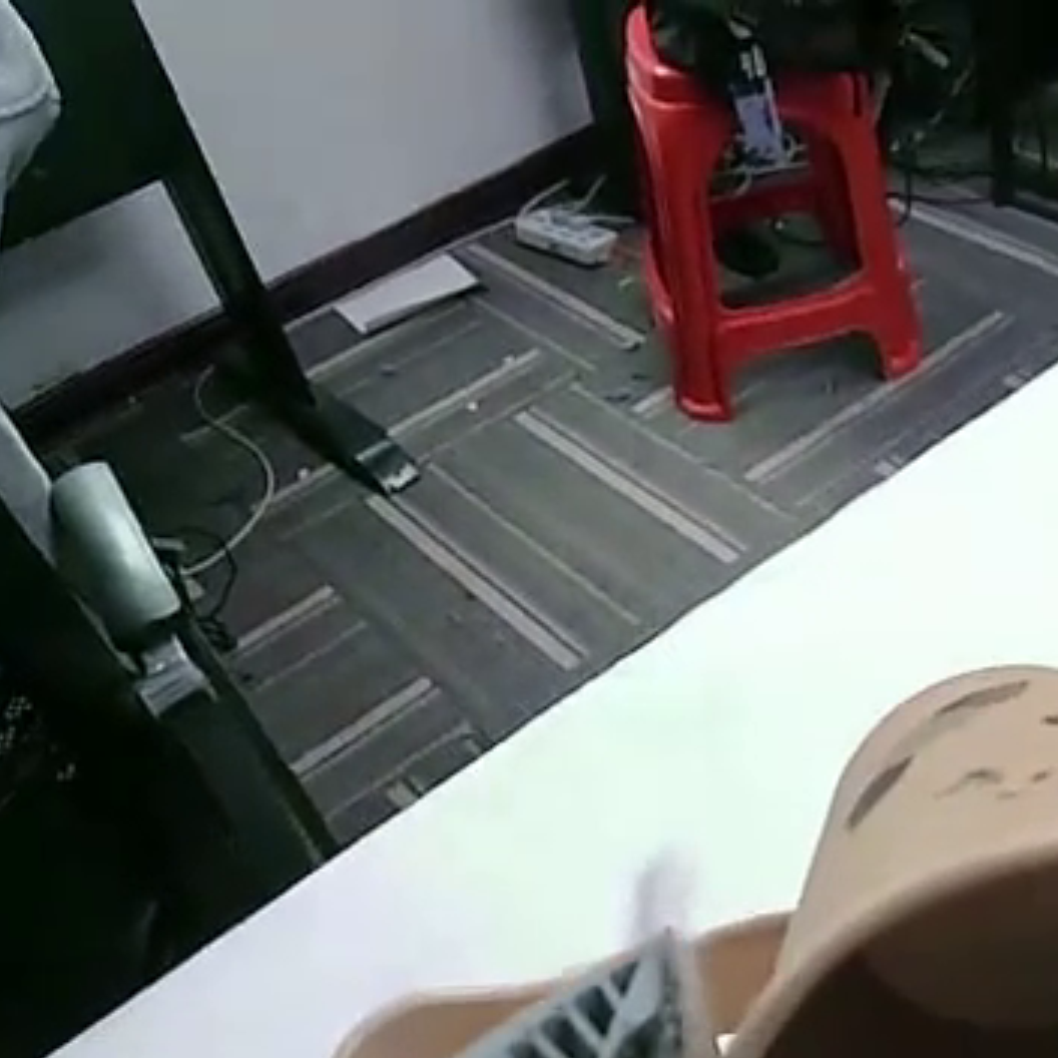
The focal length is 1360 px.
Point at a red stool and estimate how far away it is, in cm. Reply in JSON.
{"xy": [683, 121], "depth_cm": 140.9}
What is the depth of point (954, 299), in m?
1.698
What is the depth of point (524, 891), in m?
0.383
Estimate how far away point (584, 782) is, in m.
0.403
